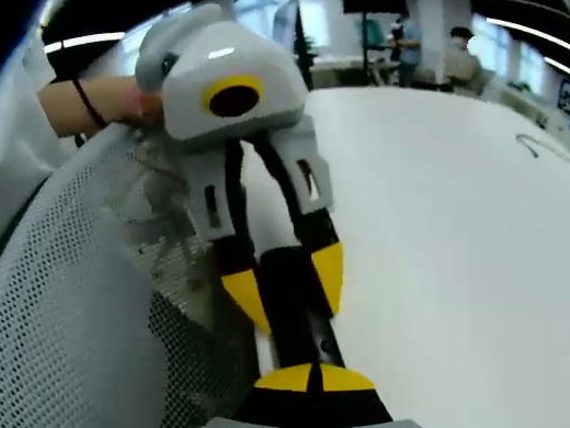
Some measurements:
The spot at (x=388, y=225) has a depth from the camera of 198 millimeters.
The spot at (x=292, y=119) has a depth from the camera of 127 millimeters.
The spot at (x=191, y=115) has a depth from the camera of 96 millimeters.
